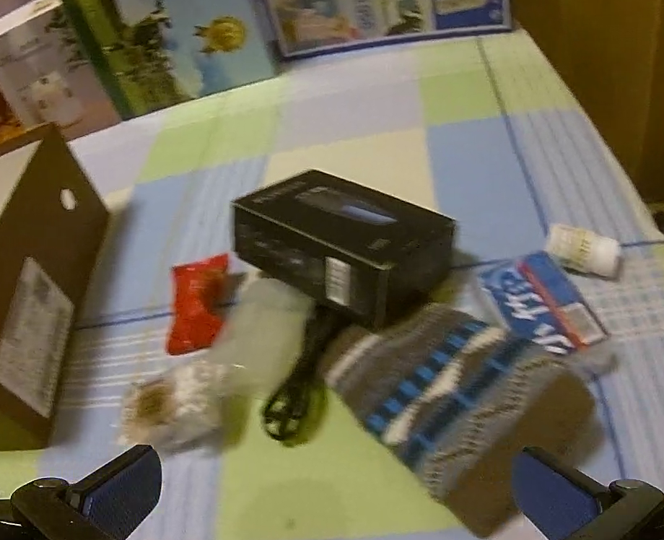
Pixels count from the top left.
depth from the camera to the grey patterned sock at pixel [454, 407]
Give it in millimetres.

260

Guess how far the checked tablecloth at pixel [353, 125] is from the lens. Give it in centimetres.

50.6

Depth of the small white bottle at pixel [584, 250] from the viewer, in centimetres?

32.5

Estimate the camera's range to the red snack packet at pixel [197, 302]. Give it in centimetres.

36.1

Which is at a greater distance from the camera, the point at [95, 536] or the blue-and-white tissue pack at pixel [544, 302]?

blue-and-white tissue pack at pixel [544, 302]

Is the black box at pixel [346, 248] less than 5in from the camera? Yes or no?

no

